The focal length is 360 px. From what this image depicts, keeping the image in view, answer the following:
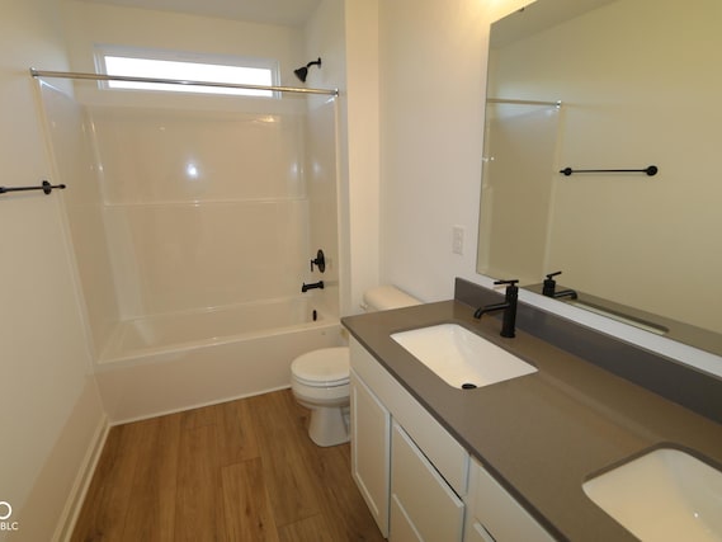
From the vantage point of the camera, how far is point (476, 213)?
1.52 m

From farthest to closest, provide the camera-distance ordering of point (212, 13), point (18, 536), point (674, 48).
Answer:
point (212, 13)
point (18, 536)
point (674, 48)

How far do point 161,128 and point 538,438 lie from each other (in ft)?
9.97

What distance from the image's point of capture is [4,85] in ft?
4.77

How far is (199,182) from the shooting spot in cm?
287

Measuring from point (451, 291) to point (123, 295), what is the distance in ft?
8.27

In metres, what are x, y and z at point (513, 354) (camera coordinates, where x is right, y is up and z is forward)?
(0.50, -0.27, 1.19)

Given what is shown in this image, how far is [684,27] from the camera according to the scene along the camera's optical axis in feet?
2.73

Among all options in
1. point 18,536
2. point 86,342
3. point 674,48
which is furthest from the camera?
point 86,342

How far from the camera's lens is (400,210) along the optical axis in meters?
2.06

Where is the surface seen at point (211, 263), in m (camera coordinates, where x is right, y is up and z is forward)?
(-1.25, 0.06, 3.01)

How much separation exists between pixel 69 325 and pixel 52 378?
349 mm

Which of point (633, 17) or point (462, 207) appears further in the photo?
point (462, 207)

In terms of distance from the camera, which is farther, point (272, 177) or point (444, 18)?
point (272, 177)

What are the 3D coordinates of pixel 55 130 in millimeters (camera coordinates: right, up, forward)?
(-1620, 746, 1901)

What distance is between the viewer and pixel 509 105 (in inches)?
52.3

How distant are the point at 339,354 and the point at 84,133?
2.31 m

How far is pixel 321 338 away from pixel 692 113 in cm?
216

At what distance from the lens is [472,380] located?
1.30 metres

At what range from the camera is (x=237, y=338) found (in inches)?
91.5

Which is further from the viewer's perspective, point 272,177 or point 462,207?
point 272,177

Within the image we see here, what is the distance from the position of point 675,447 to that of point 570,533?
1.22 feet

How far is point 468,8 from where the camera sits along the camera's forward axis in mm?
1412
